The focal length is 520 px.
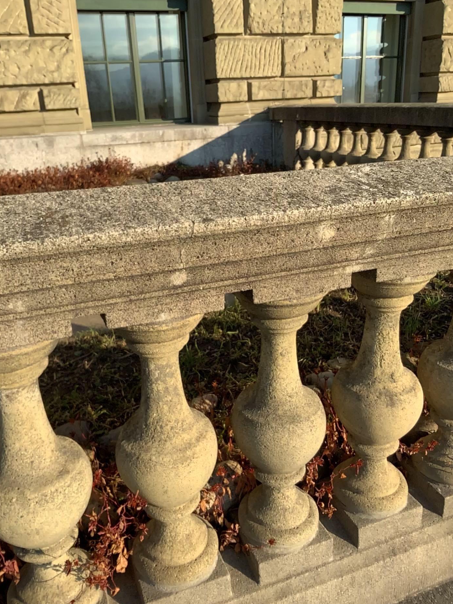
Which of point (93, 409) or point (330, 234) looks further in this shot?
point (93, 409)

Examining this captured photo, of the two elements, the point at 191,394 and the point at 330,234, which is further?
the point at 191,394

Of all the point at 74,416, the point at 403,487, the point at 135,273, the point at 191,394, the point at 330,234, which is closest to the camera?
the point at 135,273

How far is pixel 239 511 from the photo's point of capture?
48.1 inches

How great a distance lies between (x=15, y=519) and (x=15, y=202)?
21.2 inches

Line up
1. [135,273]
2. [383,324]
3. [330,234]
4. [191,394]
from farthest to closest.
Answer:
[191,394]
[383,324]
[330,234]
[135,273]

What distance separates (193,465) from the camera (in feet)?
3.27

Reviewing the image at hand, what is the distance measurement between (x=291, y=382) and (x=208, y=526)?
39 cm

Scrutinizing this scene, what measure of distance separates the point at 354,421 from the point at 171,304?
0.56 metres

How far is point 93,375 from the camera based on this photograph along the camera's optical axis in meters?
1.85

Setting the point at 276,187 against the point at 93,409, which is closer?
the point at 276,187

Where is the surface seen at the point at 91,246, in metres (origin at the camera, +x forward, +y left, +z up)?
(0.69, 0.18, 0.07)

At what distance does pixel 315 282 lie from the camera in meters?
0.95

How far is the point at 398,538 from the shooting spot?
4.21 feet

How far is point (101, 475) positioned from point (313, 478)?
516mm

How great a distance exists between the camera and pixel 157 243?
2.38 feet

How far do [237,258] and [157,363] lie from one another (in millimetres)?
272

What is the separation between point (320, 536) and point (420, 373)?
686 mm

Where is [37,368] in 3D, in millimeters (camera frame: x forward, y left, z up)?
(871, 314, -110)

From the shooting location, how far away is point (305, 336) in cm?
204

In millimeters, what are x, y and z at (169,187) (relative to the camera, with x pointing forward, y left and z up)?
(831, 91, 182)

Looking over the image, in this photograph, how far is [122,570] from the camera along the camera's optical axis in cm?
109

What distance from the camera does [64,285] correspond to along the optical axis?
730mm
